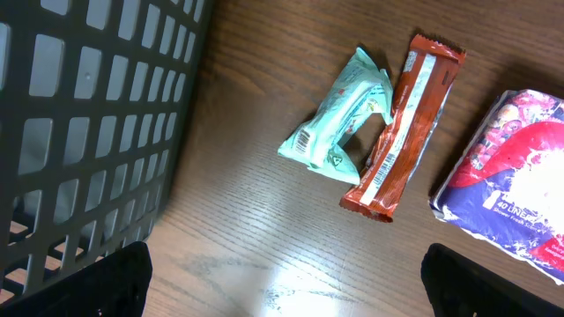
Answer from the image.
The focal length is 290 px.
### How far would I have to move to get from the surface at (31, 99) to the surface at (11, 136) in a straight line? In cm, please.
1.7

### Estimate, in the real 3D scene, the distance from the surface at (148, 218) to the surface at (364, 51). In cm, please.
26.6

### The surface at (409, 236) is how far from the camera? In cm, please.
29.6

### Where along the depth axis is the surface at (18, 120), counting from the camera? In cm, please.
11.3

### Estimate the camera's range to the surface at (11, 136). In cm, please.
11.3

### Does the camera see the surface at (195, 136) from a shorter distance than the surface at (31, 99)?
No.

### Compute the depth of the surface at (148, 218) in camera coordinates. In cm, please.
27.8

